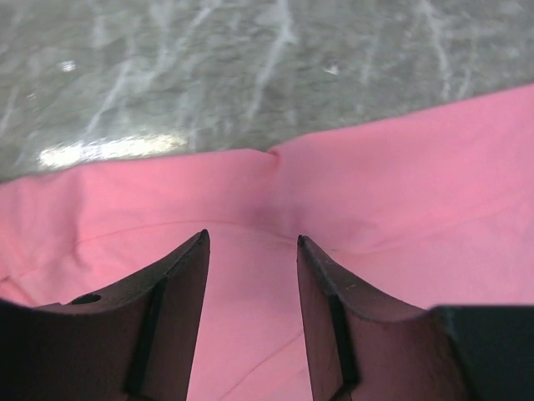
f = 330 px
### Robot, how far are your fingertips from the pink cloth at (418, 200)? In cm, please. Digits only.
17.2

